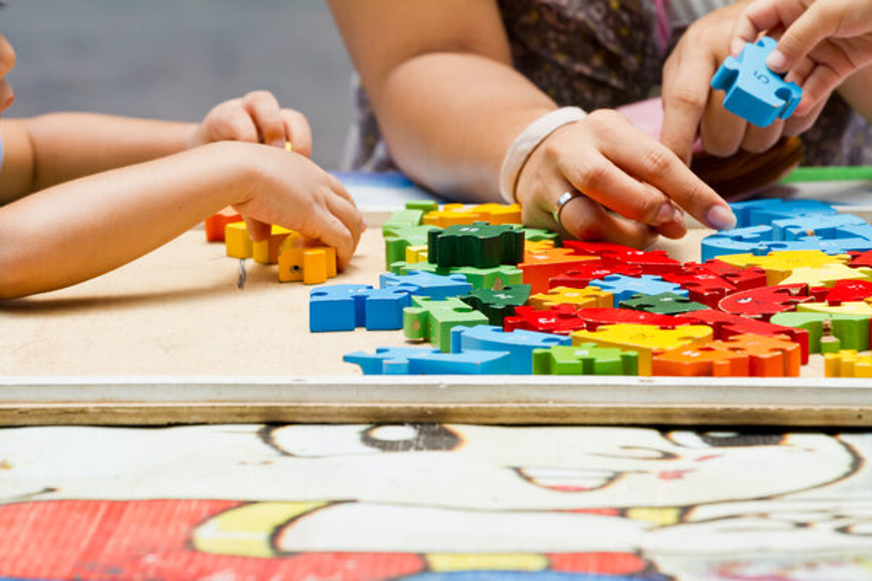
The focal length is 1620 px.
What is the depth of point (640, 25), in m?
1.06
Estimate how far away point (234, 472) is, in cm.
50.5
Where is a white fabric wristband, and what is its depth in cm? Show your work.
Location: (531, 144)
Opposite edges: (500, 193), (566, 108)
Span in pixels = √((566 − 500)² + (193 − 108)²) = 108 px
Real span ≈ 5.5 cm
Depth = focal length × real span ÷ span in pixels = 1620 × 5.5 ÷ 108 = 82.5 cm
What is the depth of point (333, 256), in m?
0.74
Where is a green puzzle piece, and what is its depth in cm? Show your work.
Location: (468, 273)
Opposite edges: (391, 266), (522, 279)
Span in pixels = √((522 − 391)² + (279 − 266)²) = 132 px
Real span ≈ 5.5 cm
Depth = focal length × real span ÷ span in pixels = 1620 × 5.5 ÷ 132 = 67.5 cm
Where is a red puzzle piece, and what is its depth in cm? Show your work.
Location: (747, 327)
Opposite edges: (682, 314), (807, 342)
Span in pixels = √((807 − 682)² + (342 − 314)²) = 128 px
Real span ≈ 4.7 cm
Depth = focal length × real span ÷ span in pixels = 1620 × 4.7 ÷ 128 = 59.5 cm
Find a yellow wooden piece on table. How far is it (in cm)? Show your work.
Location: (644, 339)
Opposite edges: (573, 340), (711, 339)
Span in pixels = √((711 − 573)² + (340 − 339)²) = 138 px
Real span ≈ 5.0 cm
Depth = focal length × real span ÷ span in pixels = 1620 × 5.0 ÷ 138 = 58.7 cm
